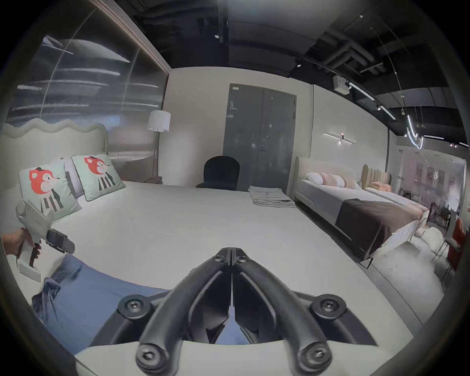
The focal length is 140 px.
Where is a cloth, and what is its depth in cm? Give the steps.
Position in the image: (273, 197)
Edges: (251, 195), (290, 198)
Span in the image = √((290 - 251)² + (198 - 195)²) = 39 px
Real span ≈ 29.0 cm
Depth = focal length × real span / span in the image = 140 × 29.0 / 39 = 104.1 cm
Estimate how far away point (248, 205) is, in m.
0.91
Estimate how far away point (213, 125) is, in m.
2.48
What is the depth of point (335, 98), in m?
2.35
